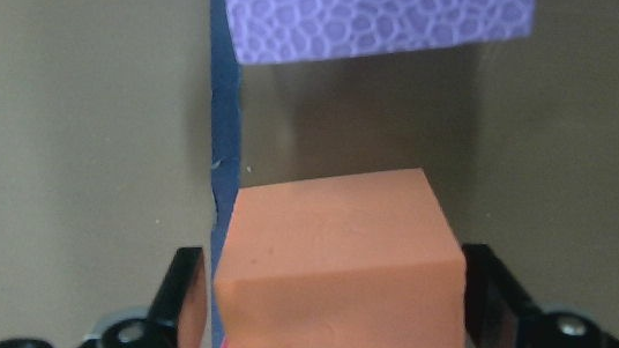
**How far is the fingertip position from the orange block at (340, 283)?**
roughly 3.4 cm

